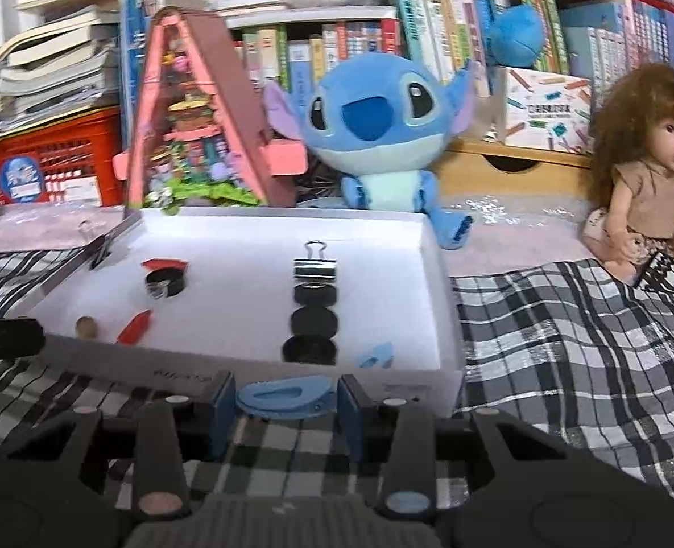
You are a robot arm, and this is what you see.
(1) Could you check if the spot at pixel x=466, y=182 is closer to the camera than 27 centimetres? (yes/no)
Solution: No
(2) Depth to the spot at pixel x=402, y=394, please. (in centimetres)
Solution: About 21.1 centimetres
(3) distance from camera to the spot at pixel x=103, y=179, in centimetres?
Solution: About 49.8 centimetres
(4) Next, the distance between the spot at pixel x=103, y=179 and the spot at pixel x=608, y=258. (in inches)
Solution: About 24.3 inches
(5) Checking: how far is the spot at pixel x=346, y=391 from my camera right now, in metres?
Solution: About 0.114 metres
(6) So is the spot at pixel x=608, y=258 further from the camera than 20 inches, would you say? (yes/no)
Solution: No
